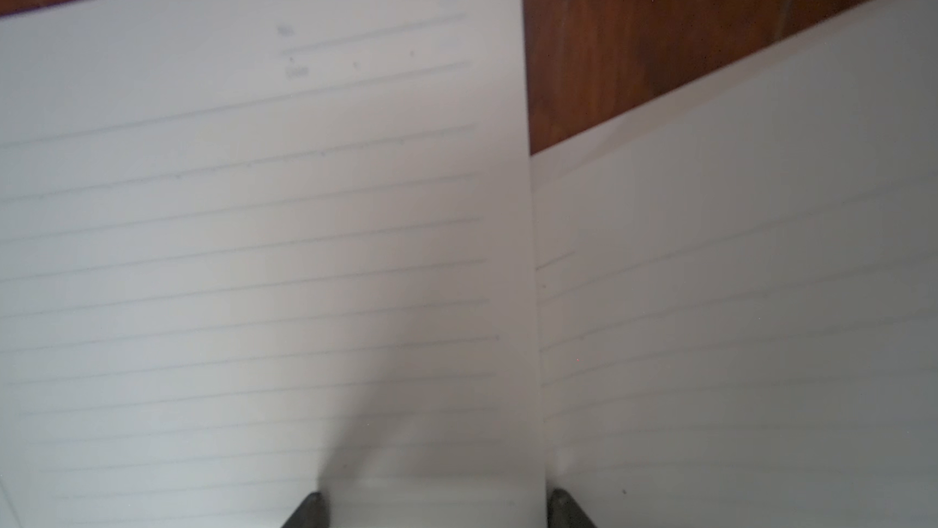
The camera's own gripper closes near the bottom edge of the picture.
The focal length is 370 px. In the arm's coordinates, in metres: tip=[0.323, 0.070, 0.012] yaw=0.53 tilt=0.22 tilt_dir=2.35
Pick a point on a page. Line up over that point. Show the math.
Page: at (760, 249)
Spot straight below the gripper: (446, 515)
Error right in the picture ≈ 0.064 m
Error up in the picture ≈ 0.066 m
Picture right, in the arm's axes = (cos(yaw), sin(yaw)) = (cos(0.53), sin(0.53)) = (0.863, 0.506)
Picture up, in the arm's axes = (-sin(yaw), cos(yaw)) = (-0.506, 0.863)
Move = error right × picture right + error up × picture up = 0.064 × (0.863, 0.506) + 0.066 × (-0.506, 0.863) = (0.022, 0.089) m
Target = tip + move = (0.323, 0.070) + (0.022, 0.089) = (0.345, 0.159) m
Distance to move = √(0.022² + 0.089²) = 0.092 m
Lined up before moving (within 0.02 m)? 0.092 ≥ 0.02, so no
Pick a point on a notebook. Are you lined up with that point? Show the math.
Notebook: at (266, 294)
Spot straight below the gripper: (446, 515)
Error right in the picture ≈ -0.042 m
Error up in the picture ≈ 0.055 m
Picture right, in the arm's axes = (cos(yaw), sin(yaw)) = (cos(0.53), sin(0.53)) = (0.863, 0.506)
Picture up, in the arm's axes = (-sin(yaw), cos(yaw)) = (-0.506, 0.863)
Move = error right × picture right + error up × picture up = -0.042 × (0.863, 0.506) + 0.055 × (-0.506, 0.863) = (-0.064, 0.026) m
Target = tip + move = (0.323, 0.070) + (-0.064, 0.026) = (0.259, 0.096) m
Distance to move = √((-0.064)² + 0.026²) = 0.069 m
Lined up (within 0.02 m)? 0.069 ≥ 0.02, so no
